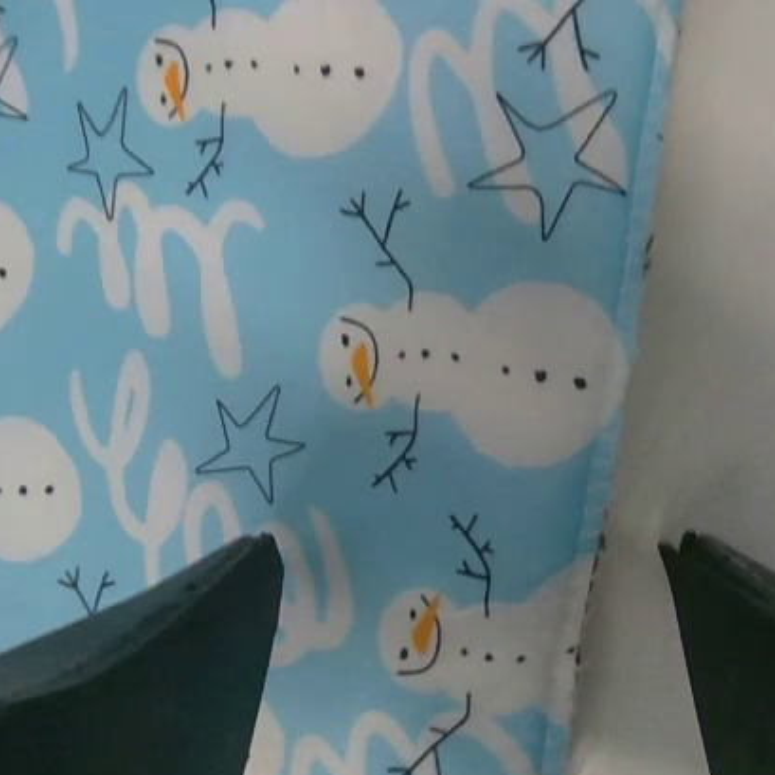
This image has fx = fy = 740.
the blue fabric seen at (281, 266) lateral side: Left
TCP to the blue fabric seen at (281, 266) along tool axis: 4.7 cm
